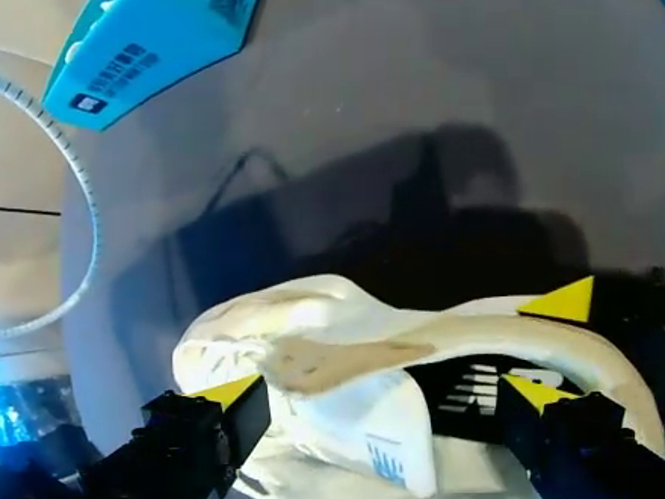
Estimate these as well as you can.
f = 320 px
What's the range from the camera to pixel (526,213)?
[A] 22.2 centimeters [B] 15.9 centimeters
[B] 15.9 centimeters
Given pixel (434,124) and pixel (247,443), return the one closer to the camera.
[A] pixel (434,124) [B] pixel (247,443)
[B] pixel (247,443)
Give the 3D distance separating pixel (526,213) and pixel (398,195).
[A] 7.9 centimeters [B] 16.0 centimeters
[A] 7.9 centimeters
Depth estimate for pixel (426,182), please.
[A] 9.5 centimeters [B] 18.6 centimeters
[B] 18.6 centimeters
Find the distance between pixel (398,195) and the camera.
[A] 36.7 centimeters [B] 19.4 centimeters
[B] 19.4 centimeters
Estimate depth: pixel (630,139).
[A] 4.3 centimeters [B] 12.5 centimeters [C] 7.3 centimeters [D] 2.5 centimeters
[B] 12.5 centimeters
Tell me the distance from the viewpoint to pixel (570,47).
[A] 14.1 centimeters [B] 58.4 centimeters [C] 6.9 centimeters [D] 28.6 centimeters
[A] 14.1 centimeters
